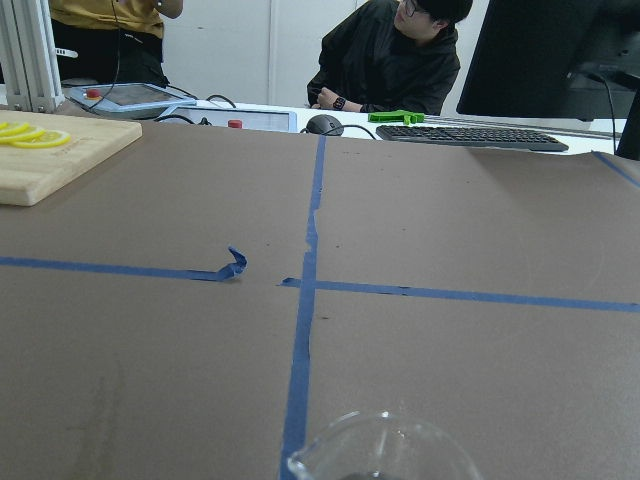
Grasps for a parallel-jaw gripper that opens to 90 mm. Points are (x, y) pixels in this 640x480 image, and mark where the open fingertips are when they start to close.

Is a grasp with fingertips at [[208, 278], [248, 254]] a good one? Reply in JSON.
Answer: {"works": true}

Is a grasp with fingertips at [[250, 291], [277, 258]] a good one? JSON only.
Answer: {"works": false, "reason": "misses"}

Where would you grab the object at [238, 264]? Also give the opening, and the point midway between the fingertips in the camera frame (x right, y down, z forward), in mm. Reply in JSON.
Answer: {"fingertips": [[217, 285], [250, 253]], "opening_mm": 47, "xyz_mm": [-60, 21, 321]}

